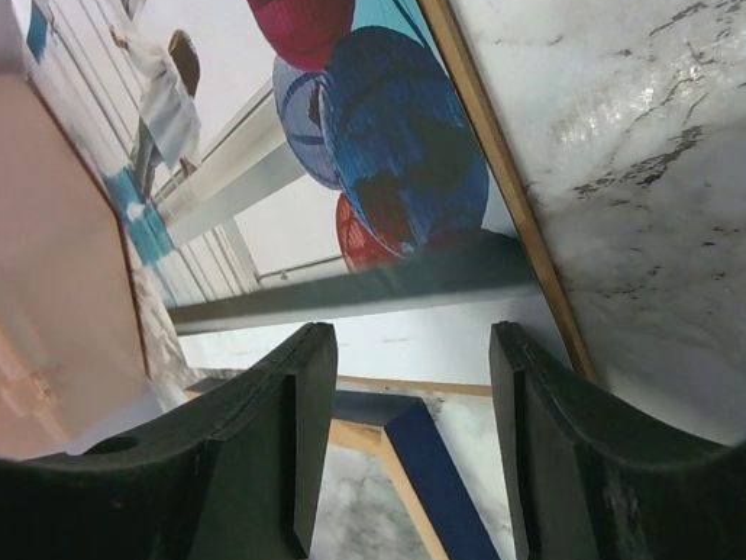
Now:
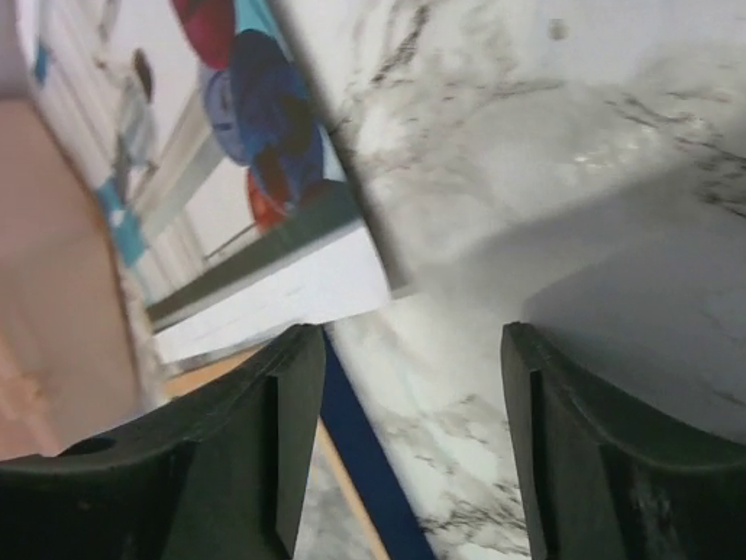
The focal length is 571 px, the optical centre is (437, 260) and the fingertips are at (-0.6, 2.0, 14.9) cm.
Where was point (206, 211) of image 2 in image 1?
[267, 227]
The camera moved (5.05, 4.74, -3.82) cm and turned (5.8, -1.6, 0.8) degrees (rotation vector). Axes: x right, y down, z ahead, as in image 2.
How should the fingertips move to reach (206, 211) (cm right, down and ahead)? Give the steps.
Match in image 1: (267, 227)
Lens distortion: small
Without the rotation = (267, 227) rotated by (-5.8, 1.6, -0.8) degrees = (284, 287)
Disparity in x = 284 − 206 = 78 px
Pixels from centre = 284 − 437 = -153 px
Depth = (focal length × move right − pixels from centre × move ahead) / disparity = (571 × 5.05 − (-153) × (-3.82)) / 78 = (2883.55 − 584.46) / 78 = 2299.09 / 78 = 29.5 cm
Right of the camera = (x − centre x) × depth / focal length = (206 − 437) × 29.5 / 571 = -11.9 cm
Down from the camera = (y − centre y) × depth / focal length = (211 − 260) × 29.5 / 571 = -2.5 cm
Offset = (right, down, depth) − fingertips = (-11.9, -2.5, 29.5) − (-0.6, 2.0, 14.9) = (-11.3, -4.5, 14.6) cm
Between the fingers? no
